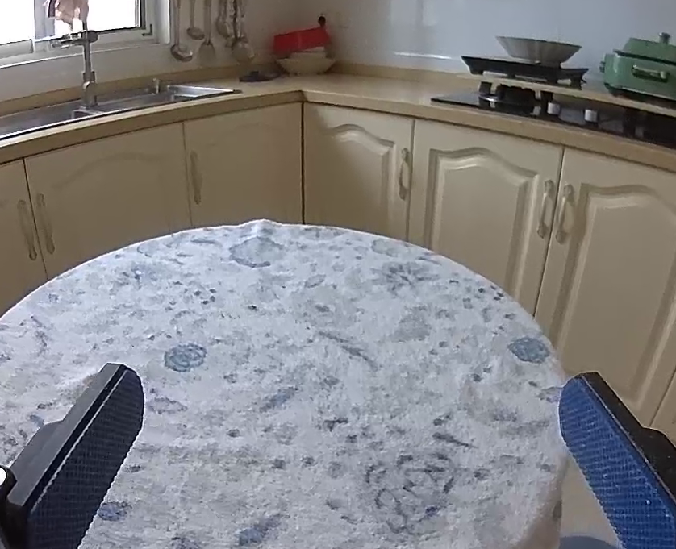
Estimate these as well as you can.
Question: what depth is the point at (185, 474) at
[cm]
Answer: 31.7 centimetres

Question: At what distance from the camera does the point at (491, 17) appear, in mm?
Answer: 1472 millimetres

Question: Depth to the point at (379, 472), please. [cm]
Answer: 32.4 centimetres

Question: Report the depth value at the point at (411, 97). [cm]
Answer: 126.9 centimetres

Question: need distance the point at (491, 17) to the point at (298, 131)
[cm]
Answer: 77.6 centimetres

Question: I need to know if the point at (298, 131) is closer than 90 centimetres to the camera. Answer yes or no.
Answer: no

